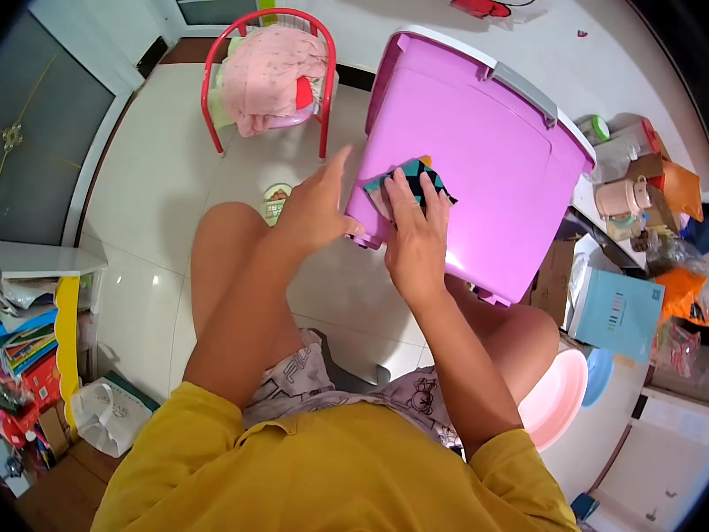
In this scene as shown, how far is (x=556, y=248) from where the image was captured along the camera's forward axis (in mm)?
750

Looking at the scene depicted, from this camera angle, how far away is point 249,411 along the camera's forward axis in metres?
0.306

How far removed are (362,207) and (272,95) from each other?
0.438m

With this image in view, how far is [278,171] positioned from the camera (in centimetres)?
77.4

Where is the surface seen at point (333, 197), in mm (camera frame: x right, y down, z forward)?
(-22, -73, 284)

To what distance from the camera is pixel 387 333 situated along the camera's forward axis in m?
0.910

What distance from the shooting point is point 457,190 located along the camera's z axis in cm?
32.3

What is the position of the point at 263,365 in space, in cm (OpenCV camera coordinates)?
(-10.3, 11.3, 28.2)

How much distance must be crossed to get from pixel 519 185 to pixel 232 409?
0.454 metres

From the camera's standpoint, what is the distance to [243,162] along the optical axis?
762 millimetres

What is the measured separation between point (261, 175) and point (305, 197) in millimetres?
574

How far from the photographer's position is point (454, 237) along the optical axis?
13.27 inches

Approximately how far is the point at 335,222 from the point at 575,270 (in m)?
0.796

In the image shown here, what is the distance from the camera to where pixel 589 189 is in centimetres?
57.5

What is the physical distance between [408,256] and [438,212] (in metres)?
0.070

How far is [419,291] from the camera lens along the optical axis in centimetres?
29.3

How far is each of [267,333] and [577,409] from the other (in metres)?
0.923

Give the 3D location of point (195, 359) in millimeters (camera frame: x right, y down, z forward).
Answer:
(-173, 102, 248)
